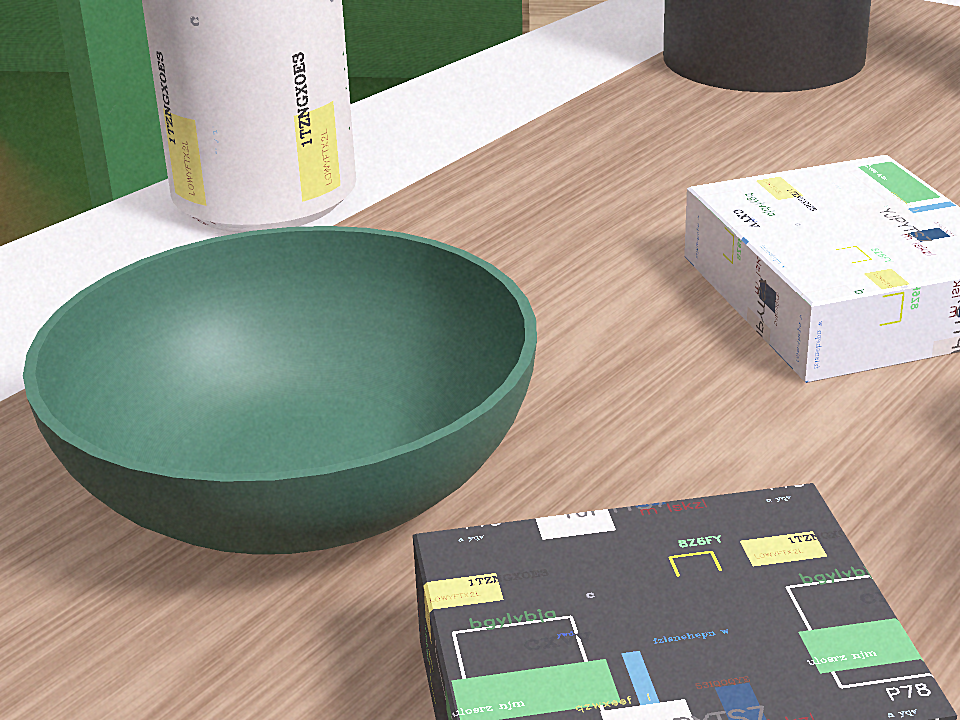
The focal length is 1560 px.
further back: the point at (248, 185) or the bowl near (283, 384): the point at (248, 185)
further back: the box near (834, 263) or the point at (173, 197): the point at (173, 197)
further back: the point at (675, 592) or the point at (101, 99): the point at (101, 99)
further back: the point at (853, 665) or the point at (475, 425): the point at (475, 425)
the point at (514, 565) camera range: 32.9 centimetres
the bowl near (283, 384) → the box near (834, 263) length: 16.4 centimetres
